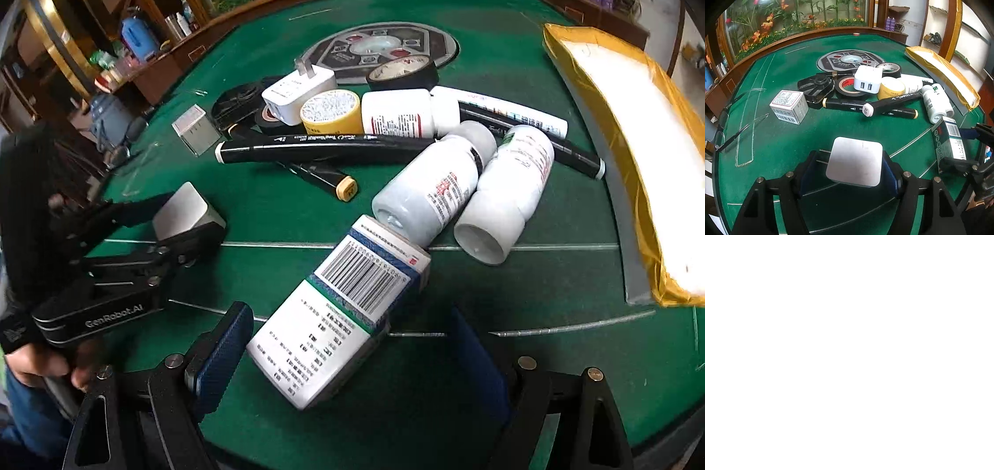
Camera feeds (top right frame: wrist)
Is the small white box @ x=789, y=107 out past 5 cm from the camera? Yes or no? Yes.
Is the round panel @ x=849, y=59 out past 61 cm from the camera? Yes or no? No.
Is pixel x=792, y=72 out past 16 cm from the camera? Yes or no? Yes.
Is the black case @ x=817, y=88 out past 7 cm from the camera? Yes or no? Yes.
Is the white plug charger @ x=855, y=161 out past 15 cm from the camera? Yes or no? No.
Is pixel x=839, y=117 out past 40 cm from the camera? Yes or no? No.
